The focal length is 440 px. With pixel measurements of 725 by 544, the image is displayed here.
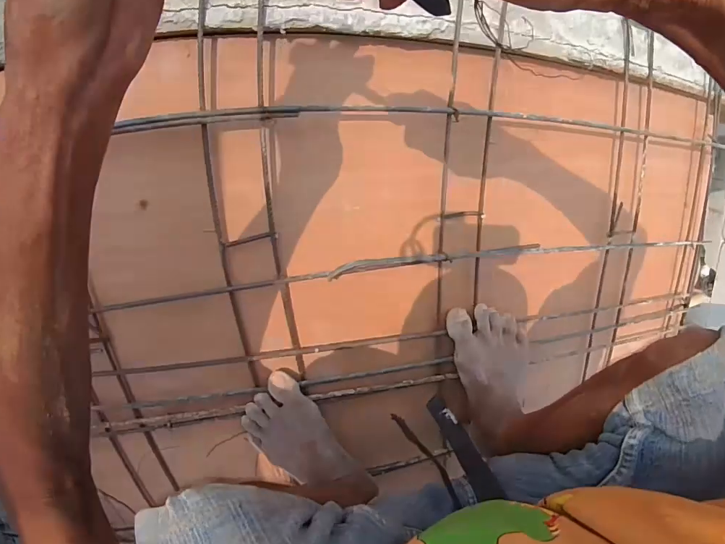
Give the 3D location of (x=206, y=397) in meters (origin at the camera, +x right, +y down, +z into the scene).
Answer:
(-0.185, 0.138, 0.470)

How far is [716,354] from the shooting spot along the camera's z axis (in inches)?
7.19

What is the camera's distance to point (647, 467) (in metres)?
0.20

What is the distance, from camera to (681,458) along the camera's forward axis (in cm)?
18.1

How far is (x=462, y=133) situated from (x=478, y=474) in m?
0.35

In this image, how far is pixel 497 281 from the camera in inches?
20.51

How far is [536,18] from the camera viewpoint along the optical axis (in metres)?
0.40

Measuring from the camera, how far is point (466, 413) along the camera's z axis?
0.57 metres

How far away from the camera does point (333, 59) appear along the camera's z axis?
1.290ft

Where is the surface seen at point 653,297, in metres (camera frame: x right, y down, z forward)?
(0.465, 0.045, 0.606)

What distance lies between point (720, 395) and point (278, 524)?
0.773 feet

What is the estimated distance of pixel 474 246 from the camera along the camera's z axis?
1.619 feet

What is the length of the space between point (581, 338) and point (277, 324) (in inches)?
17.21

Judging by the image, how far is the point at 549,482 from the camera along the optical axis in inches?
11.45

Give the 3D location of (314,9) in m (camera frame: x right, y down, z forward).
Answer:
(-0.059, -0.232, 0.351)
